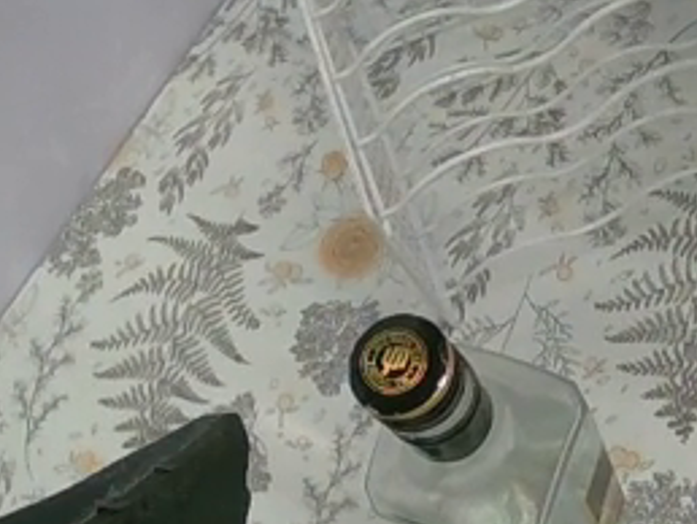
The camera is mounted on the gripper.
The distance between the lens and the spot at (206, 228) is 67 centimetres.
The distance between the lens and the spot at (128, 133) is 72 centimetres.
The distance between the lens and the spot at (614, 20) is 63 centimetres.
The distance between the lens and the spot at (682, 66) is 60 centimetres.
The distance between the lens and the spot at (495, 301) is 58 centimetres.
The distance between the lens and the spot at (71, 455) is 63 centimetres.
